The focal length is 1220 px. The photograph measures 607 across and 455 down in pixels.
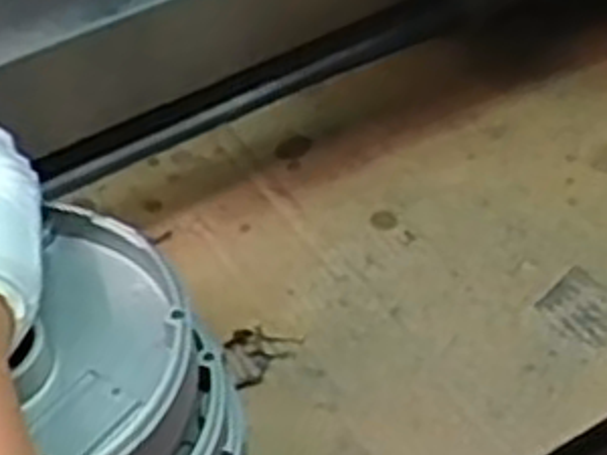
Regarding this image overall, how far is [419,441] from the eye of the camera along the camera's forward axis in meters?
0.582

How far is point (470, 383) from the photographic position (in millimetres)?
605

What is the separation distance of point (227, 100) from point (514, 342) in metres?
0.248

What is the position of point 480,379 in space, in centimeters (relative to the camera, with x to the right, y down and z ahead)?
(8.9, 7.6, 60.6)

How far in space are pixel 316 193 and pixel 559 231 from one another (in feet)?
0.459

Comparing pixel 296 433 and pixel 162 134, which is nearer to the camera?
pixel 296 433

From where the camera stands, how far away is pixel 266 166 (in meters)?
0.728

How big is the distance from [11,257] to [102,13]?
0.929ft

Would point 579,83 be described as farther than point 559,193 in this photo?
Yes

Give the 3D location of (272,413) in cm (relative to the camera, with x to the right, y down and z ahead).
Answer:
(-1.5, 9.0, 59.3)

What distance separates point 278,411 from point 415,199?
0.542ft

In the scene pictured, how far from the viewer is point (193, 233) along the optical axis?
68.4 cm

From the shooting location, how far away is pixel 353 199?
700 mm

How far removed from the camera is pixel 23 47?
66.1 centimetres

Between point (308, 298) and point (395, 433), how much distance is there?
0.321 ft

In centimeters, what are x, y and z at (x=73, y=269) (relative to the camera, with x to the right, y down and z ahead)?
(-8.9, 1.7, 48.0)

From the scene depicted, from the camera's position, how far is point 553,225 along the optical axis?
0.679 meters

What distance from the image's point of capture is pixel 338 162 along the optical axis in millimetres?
721

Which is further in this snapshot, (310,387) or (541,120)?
(541,120)

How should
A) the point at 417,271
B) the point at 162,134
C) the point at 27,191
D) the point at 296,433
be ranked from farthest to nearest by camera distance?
the point at 162,134 → the point at 417,271 → the point at 296,433 → the point at 27,191

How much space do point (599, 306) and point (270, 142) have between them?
226mm

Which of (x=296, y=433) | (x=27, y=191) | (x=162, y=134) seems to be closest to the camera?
(x=27, y=191)

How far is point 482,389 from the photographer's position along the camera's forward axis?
1.974ft
